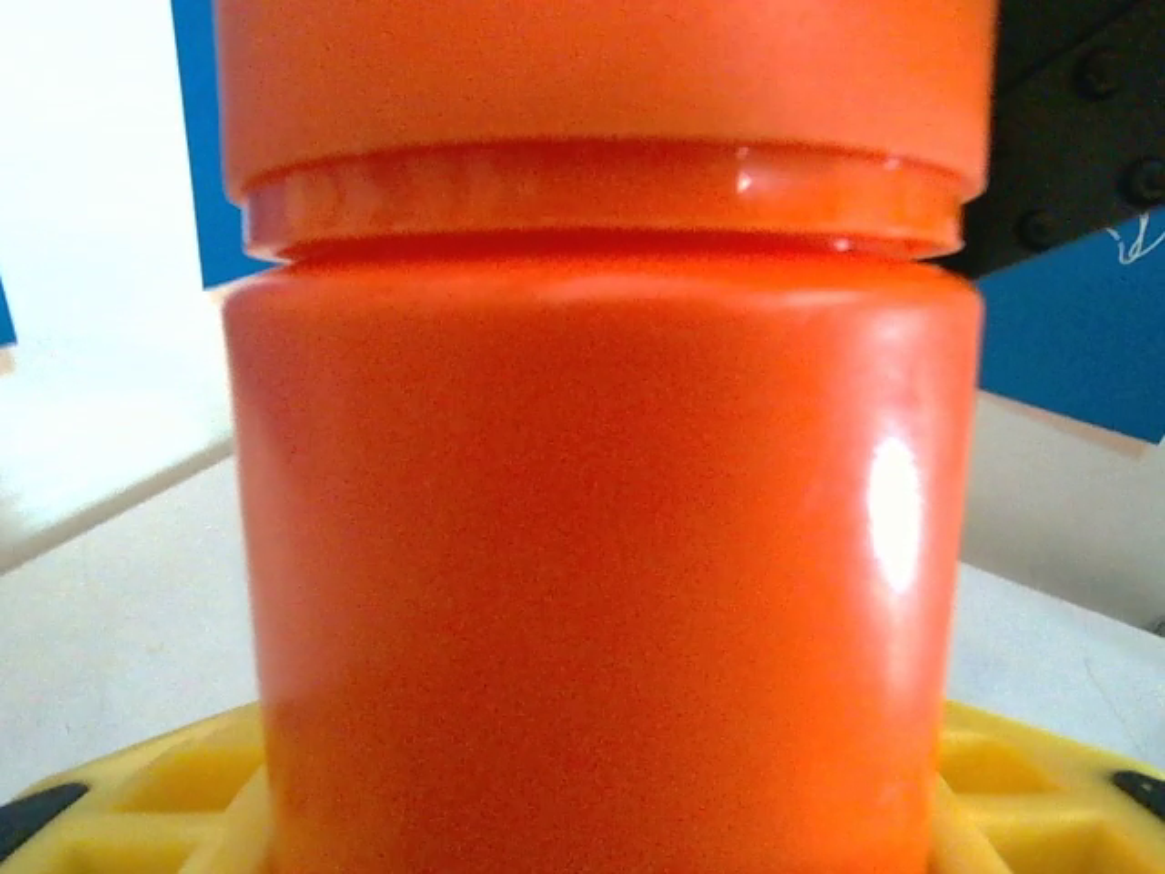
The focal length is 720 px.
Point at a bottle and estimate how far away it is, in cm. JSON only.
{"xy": [601, 547], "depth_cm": 4.6}
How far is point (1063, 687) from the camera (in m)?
0.480
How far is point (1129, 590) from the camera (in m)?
0.596
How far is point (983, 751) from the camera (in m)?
0.070
